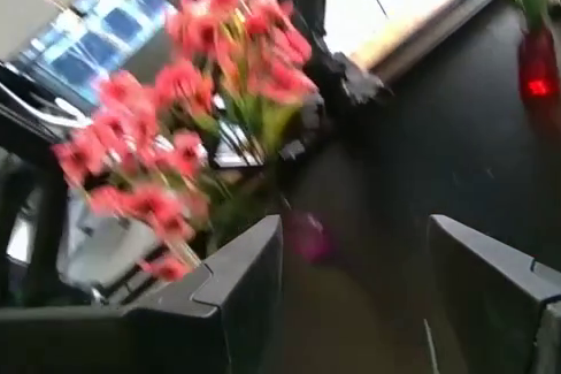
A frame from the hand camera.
Tell me how wide the red vase at (539,76) is. (Unit: mm) A rough figure will do.
Answer:
49mm
